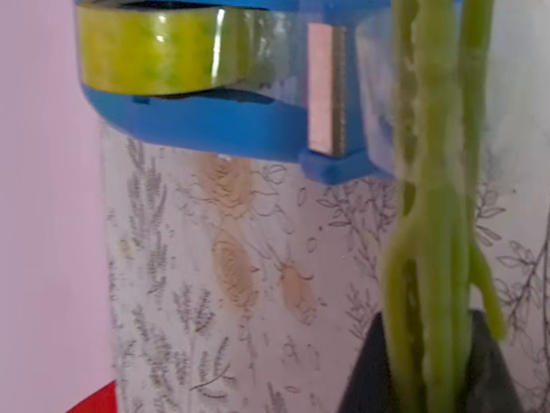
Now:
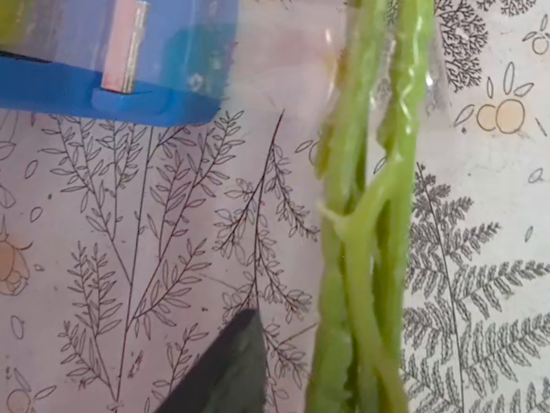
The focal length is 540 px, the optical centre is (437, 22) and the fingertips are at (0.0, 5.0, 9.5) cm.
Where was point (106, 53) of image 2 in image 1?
[308, 99]
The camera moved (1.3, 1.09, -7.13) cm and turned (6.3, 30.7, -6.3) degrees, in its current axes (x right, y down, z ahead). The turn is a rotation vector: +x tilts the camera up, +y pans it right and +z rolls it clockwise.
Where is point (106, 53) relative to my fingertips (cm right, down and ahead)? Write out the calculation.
In image 1: (308, 99)
Lens distortion: small
Corrected for the turn = (308, 99) rotated by (-6.3, -30.7, 6.3) degrees = (-114, 162)
Parallax in x = -114 - 106 = -220 px
Pixels from centre = -114 - 437 = -551 px
Depth = (focal length × move right - pixels from centre × move ahead) / parallax = (540 × 1.3 - (-551) × (-7.13)) / (-220) = (702 - 3928.63) / (-220) = -3226.63 / (-220) = 14.7 cm
Right of the camera = (x - centre x) × depth / focal length = (106 - 437) × 14.7 / 540 = -9.0 cm
Down from the camera = (y - centre y) × depth / focal length = (53 - 22) × 14.7 / 540 = 0.8 cm
From the fingertips = (right, down, depth) - fingertips = (-9.0, 0.8, 14.7) - (0.0, 5.0, 9.5) = (-9.0, -4.2, 5.2) cm
Would the fingertips close on that exact spot? no
